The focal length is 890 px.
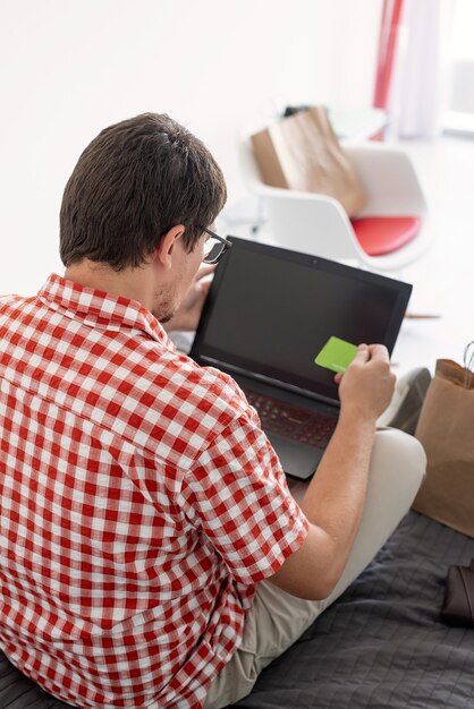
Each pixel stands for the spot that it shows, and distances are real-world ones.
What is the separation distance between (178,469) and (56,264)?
7.12ft

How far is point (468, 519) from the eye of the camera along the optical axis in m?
1.80

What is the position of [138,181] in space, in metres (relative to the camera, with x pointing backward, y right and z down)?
(-1.16, -0.13, -0.23)

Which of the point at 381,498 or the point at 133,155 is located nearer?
the point at 133,155

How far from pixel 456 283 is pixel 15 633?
3.01 m

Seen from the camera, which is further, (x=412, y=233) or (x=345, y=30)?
(x=345, y=30)

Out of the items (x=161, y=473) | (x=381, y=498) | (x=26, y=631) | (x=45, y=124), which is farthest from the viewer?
(x=45, y=124)

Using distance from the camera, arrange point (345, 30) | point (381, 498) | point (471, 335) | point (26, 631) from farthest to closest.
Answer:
point (345, 30) > point (471, 335) > point (381, 498) > point (26, 631)

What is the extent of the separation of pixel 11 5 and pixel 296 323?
149 centimetres

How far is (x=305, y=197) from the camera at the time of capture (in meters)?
3.19

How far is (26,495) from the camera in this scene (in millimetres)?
1201

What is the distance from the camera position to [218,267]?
1.92 m

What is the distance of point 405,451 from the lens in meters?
1.62

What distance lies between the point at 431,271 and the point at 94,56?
6.00 ft

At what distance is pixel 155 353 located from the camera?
3.76 feet

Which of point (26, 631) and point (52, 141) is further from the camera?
point (52, 141)

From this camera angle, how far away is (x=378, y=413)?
5.00ft

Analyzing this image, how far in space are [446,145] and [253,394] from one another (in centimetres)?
439

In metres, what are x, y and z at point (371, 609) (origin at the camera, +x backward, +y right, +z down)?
(-1.60, 0.24, 0.46)

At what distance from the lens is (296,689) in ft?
4.71

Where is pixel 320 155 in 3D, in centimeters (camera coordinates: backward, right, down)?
(-358, 34, -80)

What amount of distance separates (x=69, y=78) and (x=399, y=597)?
2.10m

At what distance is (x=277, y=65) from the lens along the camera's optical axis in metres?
4.29
